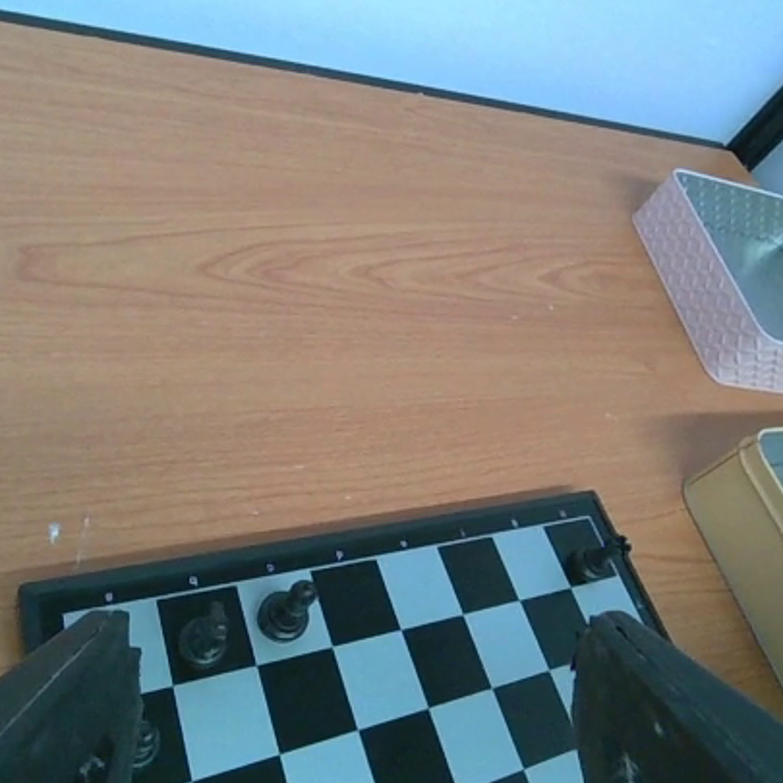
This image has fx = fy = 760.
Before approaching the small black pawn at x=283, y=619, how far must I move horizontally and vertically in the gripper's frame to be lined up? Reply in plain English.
Move the gripper 2.7 centimetres left and 12.7 centimetres down.
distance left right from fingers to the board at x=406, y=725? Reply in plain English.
2.0 centimetres right or so.
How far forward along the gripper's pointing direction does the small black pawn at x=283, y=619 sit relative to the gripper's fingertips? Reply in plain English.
14.8 centimetres along the approach axis.
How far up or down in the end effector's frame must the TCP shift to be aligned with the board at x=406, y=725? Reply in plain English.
In the end effector's frame, the vertical correction needed to align with the board at x=406, y=725 is 16.7 centimetres down.
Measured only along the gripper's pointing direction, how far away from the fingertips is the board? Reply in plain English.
13.5 centimetres from the fingertips.
